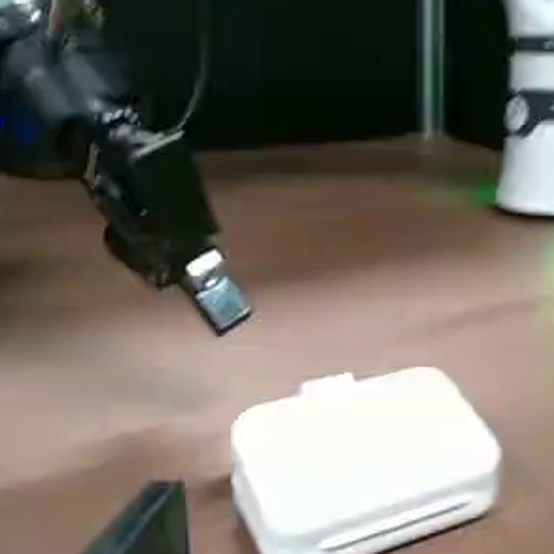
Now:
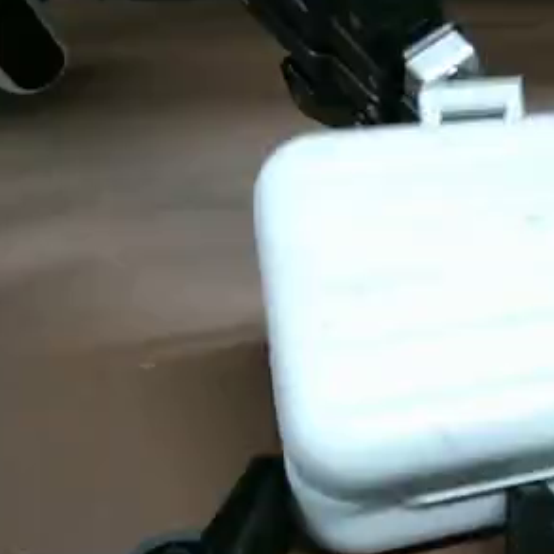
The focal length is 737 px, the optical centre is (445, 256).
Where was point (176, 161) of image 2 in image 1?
[114, 356]
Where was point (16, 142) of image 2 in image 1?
out of view
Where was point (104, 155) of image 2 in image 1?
[54, 356]
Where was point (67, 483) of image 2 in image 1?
out of view
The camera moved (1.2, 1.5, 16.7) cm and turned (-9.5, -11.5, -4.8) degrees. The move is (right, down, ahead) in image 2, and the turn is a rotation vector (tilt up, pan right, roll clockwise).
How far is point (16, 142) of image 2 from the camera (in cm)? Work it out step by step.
In image 1: out of view, so can't triangulate
Depth by eye ≈ 39.5 cm
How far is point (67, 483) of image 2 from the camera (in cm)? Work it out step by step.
In image 1: out of view, so can't triangulate
Depth by eye ≈ 17.0 cm
